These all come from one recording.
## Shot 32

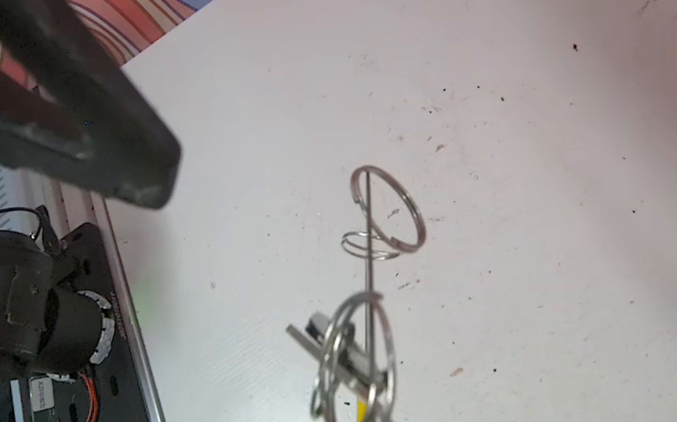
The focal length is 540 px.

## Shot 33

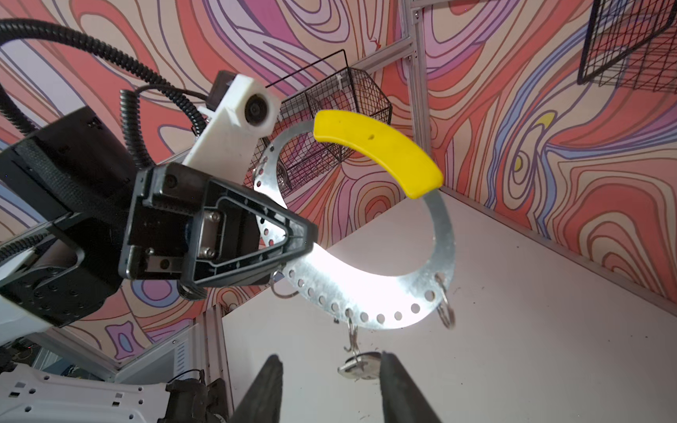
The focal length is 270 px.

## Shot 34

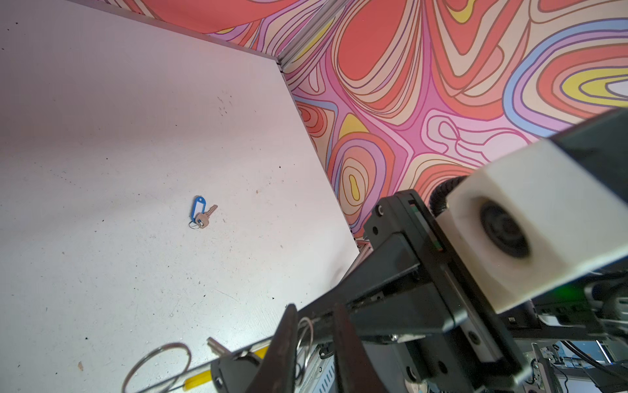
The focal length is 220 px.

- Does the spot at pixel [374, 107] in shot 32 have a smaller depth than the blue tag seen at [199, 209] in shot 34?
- nope
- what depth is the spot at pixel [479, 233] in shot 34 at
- approximately 75 mm
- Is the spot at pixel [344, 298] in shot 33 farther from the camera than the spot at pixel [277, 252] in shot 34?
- nope
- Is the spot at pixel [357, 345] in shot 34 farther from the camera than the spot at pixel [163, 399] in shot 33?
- nope
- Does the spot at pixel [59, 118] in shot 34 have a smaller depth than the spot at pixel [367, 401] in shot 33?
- yep
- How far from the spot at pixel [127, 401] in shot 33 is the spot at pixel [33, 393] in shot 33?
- approximately 102 mm
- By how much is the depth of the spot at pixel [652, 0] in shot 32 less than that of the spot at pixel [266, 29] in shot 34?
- 251 mm
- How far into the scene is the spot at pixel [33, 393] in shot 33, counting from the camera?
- approximately 302 mm
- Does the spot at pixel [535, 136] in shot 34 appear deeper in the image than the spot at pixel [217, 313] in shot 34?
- yep
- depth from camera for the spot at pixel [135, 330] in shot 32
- approximately 486 mm
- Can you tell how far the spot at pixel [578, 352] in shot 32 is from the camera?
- approximately 363 mm
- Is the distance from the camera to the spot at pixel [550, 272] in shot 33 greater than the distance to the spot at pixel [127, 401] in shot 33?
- yep
